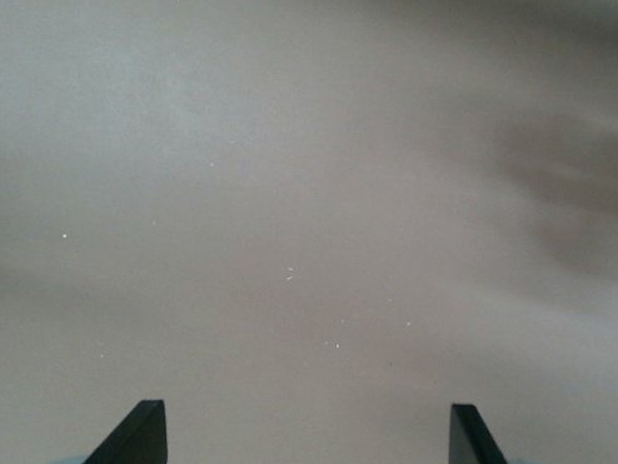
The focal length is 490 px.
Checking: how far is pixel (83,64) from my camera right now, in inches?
around 22.6 inches

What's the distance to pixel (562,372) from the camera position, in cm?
around 54.8 centimetres

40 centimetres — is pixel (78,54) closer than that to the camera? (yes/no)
no

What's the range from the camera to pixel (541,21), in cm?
around 53.2 centimetres

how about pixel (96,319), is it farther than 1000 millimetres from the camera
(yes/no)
no

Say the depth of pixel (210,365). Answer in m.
around 0.581 metres

